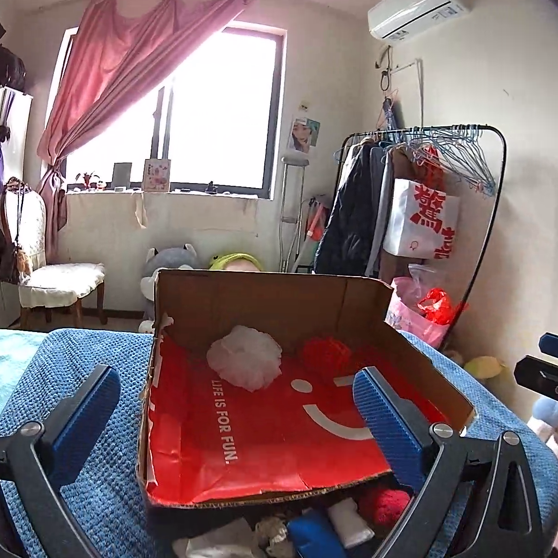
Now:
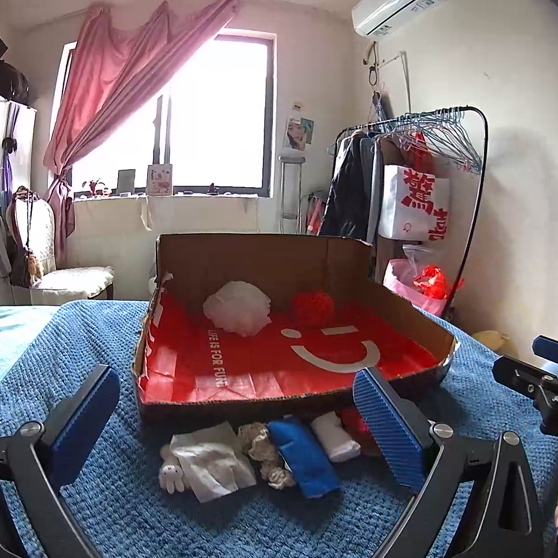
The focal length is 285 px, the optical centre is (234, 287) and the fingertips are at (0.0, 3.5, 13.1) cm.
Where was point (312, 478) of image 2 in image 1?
out of view
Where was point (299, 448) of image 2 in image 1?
[317, 548]
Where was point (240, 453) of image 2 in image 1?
[257, 548]
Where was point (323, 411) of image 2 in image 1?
[341, 497]
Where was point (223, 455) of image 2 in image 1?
[242, 557]
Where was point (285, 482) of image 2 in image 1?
out of view
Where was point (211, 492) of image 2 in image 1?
out of view
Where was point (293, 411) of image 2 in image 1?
[311, 502]
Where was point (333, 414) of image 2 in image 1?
[350, 500]
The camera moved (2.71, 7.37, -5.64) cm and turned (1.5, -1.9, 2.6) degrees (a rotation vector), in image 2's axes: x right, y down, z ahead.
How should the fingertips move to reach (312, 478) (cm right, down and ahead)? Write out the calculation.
Match in image 1: out of view, so can't triangulate
Depth ≈ 16.7 cm
Right of the camera ≈ 5.6 cm
Down from the camera ≈ 13.8 cm
Offset = (right, down, depth) - fingertips = (5.6, 13.8, 16.7) - (0.0, 3.5, 13.1) = (5.6, 10.3, 3.6) cm
Between the fingers? no
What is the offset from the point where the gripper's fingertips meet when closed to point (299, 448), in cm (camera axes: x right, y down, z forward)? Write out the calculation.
Match in image 1: (317, 548)
Lens distortion: too large to triangulate
Depth ≈ 18.8 cm
Right of the camera ≈ 4.9 cm
Down from the camera ≈ 12.3 cm
Offset = (right, down, depth) - fingertips = (4.9, 12.3, 18.8) - (0.0, 3.5, 13.1) = (4.9, 8.8, 5.7) cm
Between the fingers? no
